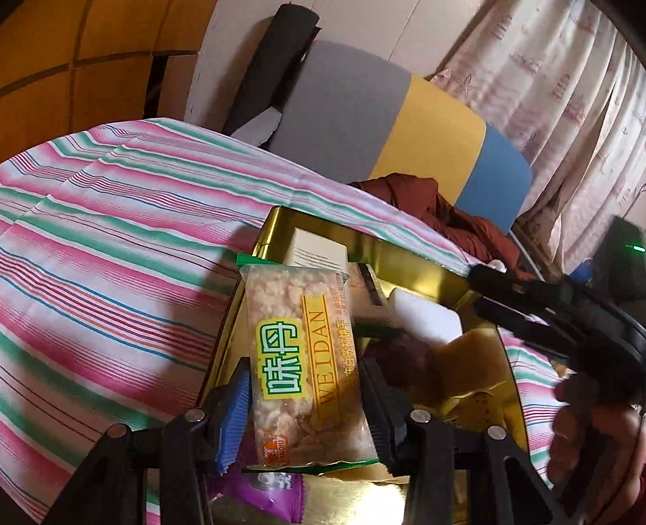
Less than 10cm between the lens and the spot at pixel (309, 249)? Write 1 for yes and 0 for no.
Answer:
0
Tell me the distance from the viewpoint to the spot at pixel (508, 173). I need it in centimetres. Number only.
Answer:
95.7
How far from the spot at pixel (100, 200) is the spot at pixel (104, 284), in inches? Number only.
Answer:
5.7
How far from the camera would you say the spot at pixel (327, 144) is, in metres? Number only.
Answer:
0.905
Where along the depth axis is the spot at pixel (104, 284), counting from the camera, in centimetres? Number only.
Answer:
17.4
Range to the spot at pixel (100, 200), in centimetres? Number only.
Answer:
23.9
